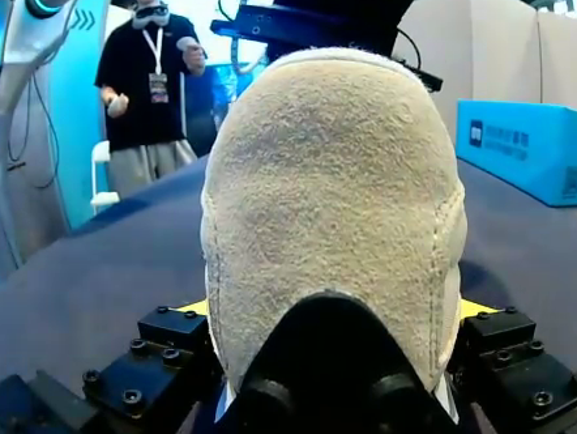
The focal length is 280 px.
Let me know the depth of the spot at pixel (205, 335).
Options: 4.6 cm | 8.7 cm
8.7 cm
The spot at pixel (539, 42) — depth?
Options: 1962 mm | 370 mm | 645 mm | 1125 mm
1125 mm
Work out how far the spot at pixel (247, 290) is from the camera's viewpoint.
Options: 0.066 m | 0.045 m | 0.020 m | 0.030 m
0.066 m
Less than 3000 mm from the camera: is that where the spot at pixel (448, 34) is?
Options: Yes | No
Yes
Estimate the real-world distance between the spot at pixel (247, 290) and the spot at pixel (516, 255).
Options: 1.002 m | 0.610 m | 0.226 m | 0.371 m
0.226 m
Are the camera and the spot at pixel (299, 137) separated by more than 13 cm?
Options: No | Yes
No
